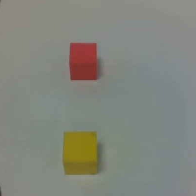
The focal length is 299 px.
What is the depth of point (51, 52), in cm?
49.8
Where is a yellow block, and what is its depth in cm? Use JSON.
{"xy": [80, 152], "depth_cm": 35.0}
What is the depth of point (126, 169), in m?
0.379
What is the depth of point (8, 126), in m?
0.413
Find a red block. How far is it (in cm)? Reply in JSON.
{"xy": [84, 60], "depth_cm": 43.1}
